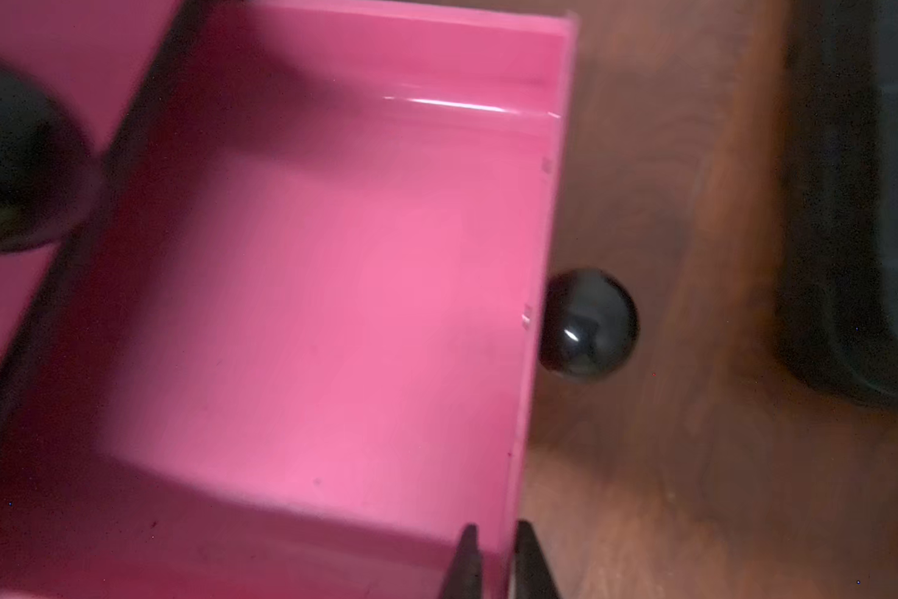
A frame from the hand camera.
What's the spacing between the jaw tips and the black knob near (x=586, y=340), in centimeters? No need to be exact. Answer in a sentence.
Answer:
The straight-line distance between the gripper tips and the black knob near (x=586, y=340) is 6 cm.
